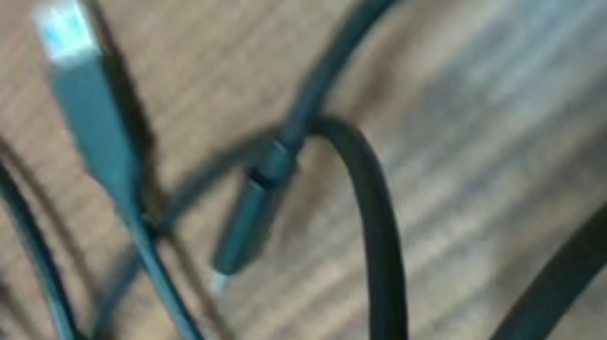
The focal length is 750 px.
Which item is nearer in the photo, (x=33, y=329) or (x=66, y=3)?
(x=66, y=3)

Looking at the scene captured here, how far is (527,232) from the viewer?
5.06 inches

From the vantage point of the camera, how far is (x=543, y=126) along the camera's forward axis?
0.123 metres

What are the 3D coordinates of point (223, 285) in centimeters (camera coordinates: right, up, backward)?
(-1.7, -2.6, -17.2)

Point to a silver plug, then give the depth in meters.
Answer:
(79, 47), 0.177 meters

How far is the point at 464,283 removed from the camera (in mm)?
138

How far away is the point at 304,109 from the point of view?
146mm

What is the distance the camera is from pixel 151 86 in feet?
0.560

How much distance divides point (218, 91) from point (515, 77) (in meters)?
0.064

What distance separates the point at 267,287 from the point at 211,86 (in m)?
0.044

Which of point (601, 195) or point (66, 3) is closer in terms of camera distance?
point (601, 195)

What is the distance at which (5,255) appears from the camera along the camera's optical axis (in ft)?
0.698

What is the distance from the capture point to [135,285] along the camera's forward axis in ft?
0.615

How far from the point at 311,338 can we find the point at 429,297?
1.23 inches

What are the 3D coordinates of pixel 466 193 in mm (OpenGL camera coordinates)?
(30, -4, -134)

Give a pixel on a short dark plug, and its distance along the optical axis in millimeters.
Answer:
(249, 230), 158 millimeters

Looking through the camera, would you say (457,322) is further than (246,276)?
No

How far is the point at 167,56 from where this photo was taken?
0.166 m

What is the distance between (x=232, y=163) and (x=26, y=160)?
0.065m
